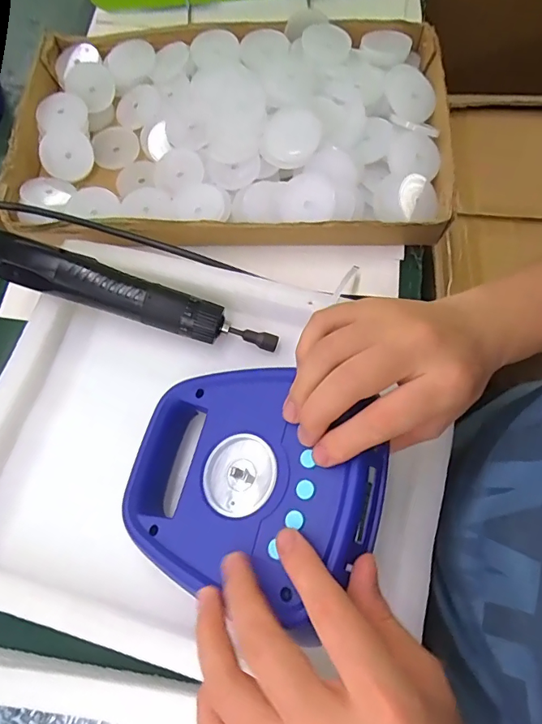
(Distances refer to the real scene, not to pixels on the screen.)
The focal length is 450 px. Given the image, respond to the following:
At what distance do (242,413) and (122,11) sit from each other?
52.5cm

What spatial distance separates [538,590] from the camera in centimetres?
26.3

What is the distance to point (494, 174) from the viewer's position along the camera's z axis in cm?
65.4

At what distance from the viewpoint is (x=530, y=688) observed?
0.837ft

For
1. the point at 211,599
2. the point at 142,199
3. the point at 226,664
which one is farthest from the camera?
the point at 142,199

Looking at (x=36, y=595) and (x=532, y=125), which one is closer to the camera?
(x=36, y=595)

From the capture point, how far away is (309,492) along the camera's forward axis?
267mm

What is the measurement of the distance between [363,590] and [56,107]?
525mm

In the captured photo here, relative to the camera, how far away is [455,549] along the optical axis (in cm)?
32.6

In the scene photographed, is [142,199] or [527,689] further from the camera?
[142,199]

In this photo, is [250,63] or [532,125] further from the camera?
[532,125]

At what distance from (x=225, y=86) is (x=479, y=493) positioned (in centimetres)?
43.9

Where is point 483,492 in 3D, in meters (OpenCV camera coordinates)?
(0.150, 0.092, 0.321)

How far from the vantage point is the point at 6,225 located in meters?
0.419

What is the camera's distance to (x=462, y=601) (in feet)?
1.024

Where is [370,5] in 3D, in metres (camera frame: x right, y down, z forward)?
(0.118, -0.425, 0.536)

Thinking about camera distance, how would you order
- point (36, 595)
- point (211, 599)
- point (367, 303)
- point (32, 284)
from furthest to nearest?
point (32, 284), point (36, 595), point (367, 303), point (211, 599)

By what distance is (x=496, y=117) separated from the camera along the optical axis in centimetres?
61.6

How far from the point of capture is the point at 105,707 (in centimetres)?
29.2

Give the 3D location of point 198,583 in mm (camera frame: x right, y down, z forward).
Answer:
(-43, 132, 271)

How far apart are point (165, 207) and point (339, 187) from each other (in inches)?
6.64

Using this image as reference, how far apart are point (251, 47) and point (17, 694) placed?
0.586 metres

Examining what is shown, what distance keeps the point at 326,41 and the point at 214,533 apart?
0.477m
